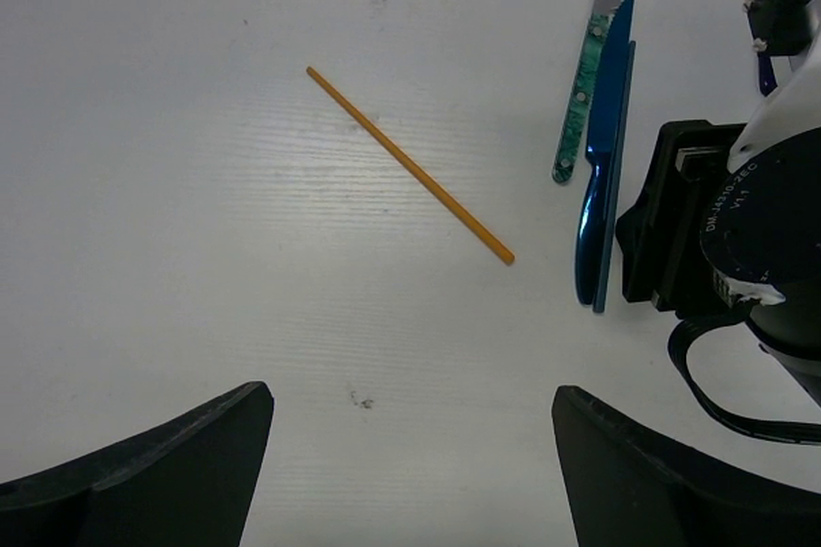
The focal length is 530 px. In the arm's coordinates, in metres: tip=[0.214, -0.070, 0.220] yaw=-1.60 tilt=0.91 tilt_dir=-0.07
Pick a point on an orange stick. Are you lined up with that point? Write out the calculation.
Orange stick: pixel (440, 193)
Where the gripper would land, going straight down: (405, 367)
Offset right in the picture ≈ 0.023 m
Offset up in the picture ≈ 0.116 m
Picture right, in the arm's axes = (cos(yaw), sin(yaw)) = (cos(-1.60), sin(-1.60)) = (-0.029, -1.000)
Picture up, in the arm's axes = (-sin(yaw), cos(yaw)) = (1.000, -0.029)
Move = offset right × picture right + offset up × picture up = 0.023 × (-0.029, -1.000) + 0.116 × (1.000, -0.029) = (0.115, -0.026) m
New position = tip + move = (0.214, -0.070) + (0.115, -0.026) = (0.329, -0.096) m
Length of the move = √(0.115² + (-0.026)²) = 0.118 m
Lined up (within 0.02 m)? 0.118 ≥ 0.02, so no
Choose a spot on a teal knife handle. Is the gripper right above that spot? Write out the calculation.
Teal knife handle: pixel (591, 230)
Where the gripper would land, going straight down: (405, 367)
Offset right in the picture ≈ 0.123 m
Offset up in the picture ≈ 0.093 m
Picture right, in the arm's axes = (cos(yaw), sin(yaw)) = (cos(-1.60), sin(-1.60)) = (-0.029, -1.000)
Picture up, in the arm's axes = (-sin(yaw), cos(yaw)) = (1.000, -0.029)
Move = offset right × picture right + offset up × picture up = 0.123 × (-0.029, -1.000) + 0.093 × (1.000, -0.029) = (0.089, -0.126) m
New position = tip + move = (0.214, -0.070) + (0.089, -0.126) = (0.303, -0.196) m
Length of the move = √(0.089² + (-0.126)²) = 0.154 m
Lined up (within 0.02 m)? 0.154 ≥ 0.02, so no
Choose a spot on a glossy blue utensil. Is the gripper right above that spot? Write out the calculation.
Glossy blue utensil: pixel (603, 121)
Where the gripper would land, going straight down: (405, 367)
Offset right in the picture ≈ 0.131 m
Offset up in the picture ≈ 0.166 m
Picture right, in the arm's axes = (cos(yaw), sin(yaw)) = (cos(-1.60), sin(-1.60)) = (-0.029, -1.000)
Picture up, in the arm's axes = (-sin(yaw), cos(yaw)) = (1.000, -0.029)
Move = offset right × picture right + offset up × picture up = 0.131 × (-0.029, -1.000) + 0.166 × (1.000, -0.029) = (0.162, -0.136) m
New position = tip + move = (0.214, -0.070) + (0.162, -0.136) = (0.376, -0.206) m
Length of the move = √(0.162² + (-0.136)²) = 0.212 m
Lined up (within 0.02 m)? 0.212 ≥ 0.02, so no
